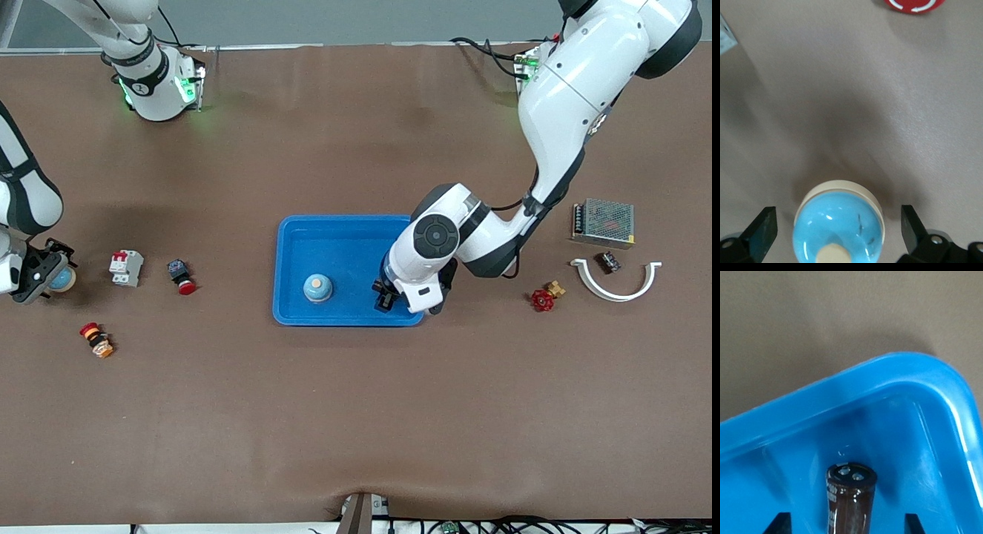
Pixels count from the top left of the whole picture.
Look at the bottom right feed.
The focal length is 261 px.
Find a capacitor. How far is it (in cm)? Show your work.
Pixel: (847, 516)
Edges: (828, 516), (870, 518)
Apparent span = √((870 − 828)² + (518 − 516)²) = 42 px
Physical span ≈ 2.4 cm
Depth = focal length × physical span ÷ apparent span = 261 × 2.4 ÷ 42 = 14.9 cm
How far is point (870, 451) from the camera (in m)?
0.161
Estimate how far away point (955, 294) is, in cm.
13.4
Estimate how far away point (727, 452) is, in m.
0.131
